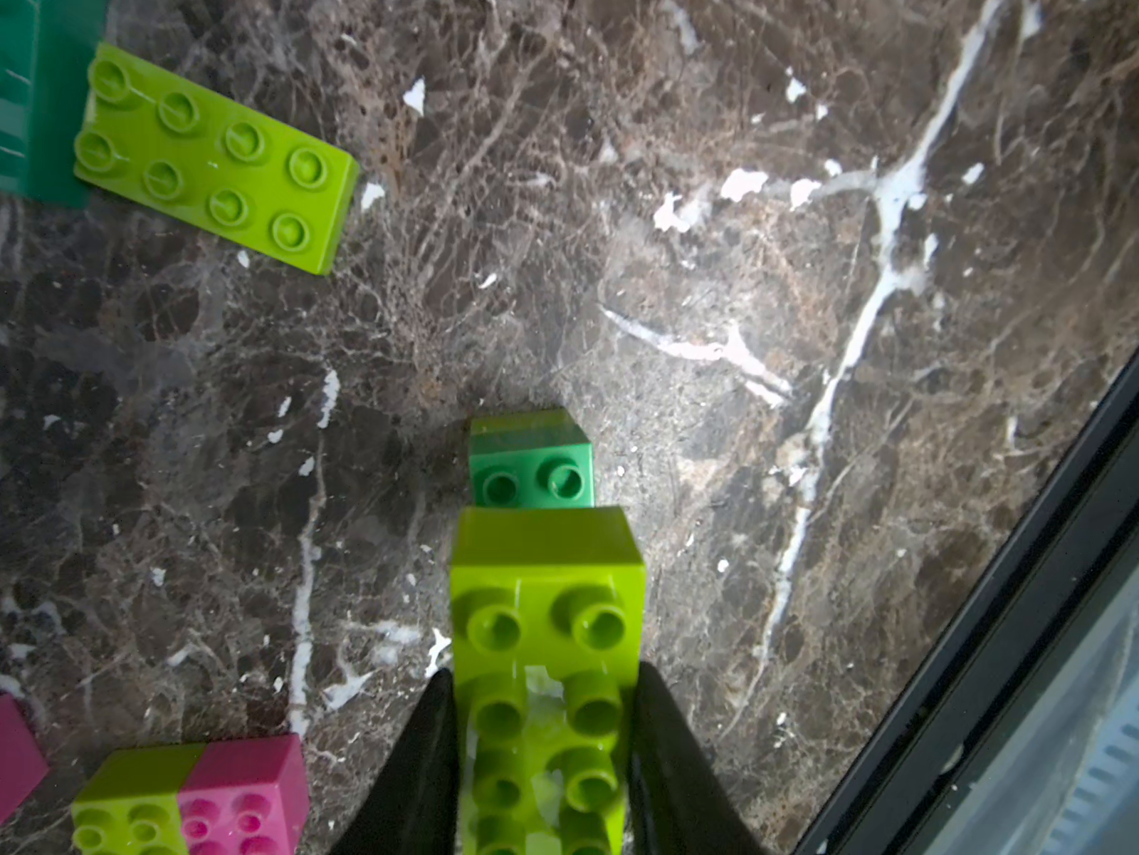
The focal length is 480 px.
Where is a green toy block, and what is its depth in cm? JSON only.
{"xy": [171, 147], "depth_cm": 12.3}
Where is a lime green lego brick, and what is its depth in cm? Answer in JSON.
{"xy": [124, 809], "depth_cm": 15.1}
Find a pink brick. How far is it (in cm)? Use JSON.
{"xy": [243, 794], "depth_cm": 15.5}
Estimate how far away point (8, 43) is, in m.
0.11
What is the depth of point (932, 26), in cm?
14.4
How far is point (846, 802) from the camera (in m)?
0.21
